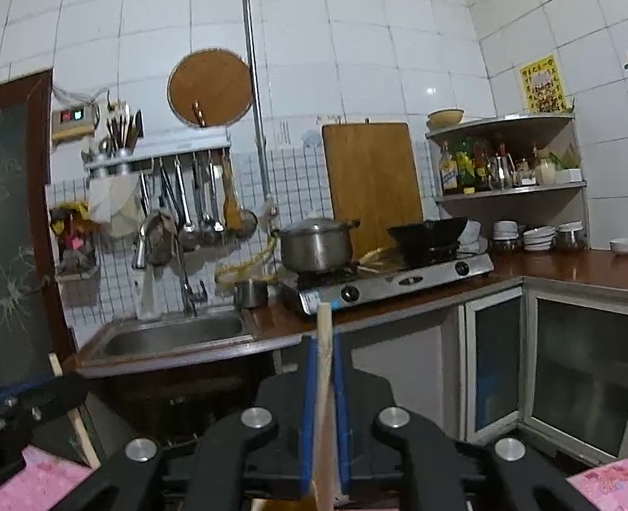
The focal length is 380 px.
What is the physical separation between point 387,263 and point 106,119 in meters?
1.273

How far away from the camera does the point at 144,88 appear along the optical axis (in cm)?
135.0

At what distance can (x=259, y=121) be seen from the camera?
1481 millimetres

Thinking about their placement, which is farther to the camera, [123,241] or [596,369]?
[123,241]

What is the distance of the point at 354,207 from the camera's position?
1.604 m

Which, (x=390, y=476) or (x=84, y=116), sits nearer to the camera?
(x=390, y=476)

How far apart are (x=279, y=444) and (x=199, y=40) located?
1.721m

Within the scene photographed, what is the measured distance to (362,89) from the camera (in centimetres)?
162.3

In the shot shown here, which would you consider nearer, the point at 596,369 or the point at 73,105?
the point at 596,369

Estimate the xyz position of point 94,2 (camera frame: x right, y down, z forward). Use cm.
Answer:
(-104.6, -118.0, 123.8)

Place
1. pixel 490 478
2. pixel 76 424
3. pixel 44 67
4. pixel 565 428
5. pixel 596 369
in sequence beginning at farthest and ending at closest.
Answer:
pixel 44 67, pixel 565 428, pixel 596 369, pixel 76 424, pixel 490 478

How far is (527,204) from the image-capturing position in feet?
5.610

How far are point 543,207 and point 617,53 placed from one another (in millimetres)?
868

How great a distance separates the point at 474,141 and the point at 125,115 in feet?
5.110

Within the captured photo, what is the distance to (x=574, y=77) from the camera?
4.216ft

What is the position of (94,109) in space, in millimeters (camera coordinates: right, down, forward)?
(-905, -592, 1268)

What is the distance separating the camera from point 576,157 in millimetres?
1375

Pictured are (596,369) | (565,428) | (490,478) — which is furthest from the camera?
(565,428)

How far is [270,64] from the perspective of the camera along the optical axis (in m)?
1.493

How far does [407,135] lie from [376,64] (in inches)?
15.08

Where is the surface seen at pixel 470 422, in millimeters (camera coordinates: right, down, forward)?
(570, 617, 1195)

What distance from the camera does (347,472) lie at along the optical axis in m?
0.066

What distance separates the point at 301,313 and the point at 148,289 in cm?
65.3
